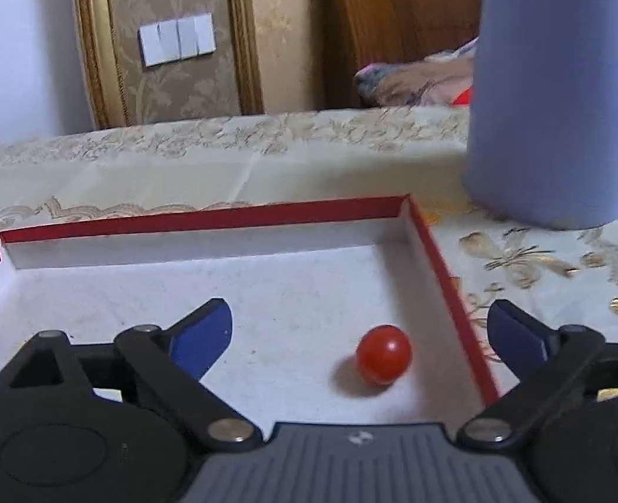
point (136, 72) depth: 84.8 cm
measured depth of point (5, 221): 38.5 cm
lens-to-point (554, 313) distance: 21.3 cm
